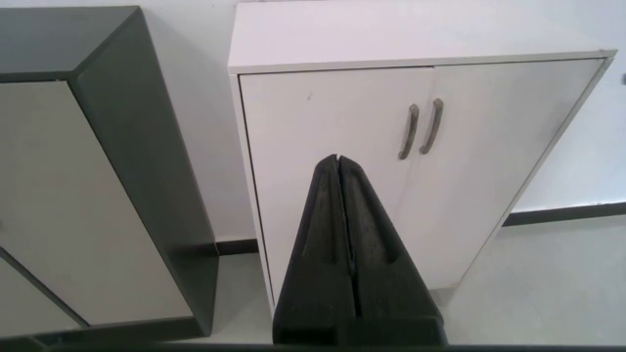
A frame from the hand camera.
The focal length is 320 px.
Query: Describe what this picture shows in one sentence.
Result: A black gripper points toward a white two-door cabinet against a pale wall, with a dark grey cabinet with light fronts on the left.
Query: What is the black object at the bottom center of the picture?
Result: It is a black two-fingered gripper.
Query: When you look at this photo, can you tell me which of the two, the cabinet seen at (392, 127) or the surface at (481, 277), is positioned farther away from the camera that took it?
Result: surface at (481, 277)
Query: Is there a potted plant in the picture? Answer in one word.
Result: No
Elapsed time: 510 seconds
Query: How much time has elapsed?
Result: 510 seconds
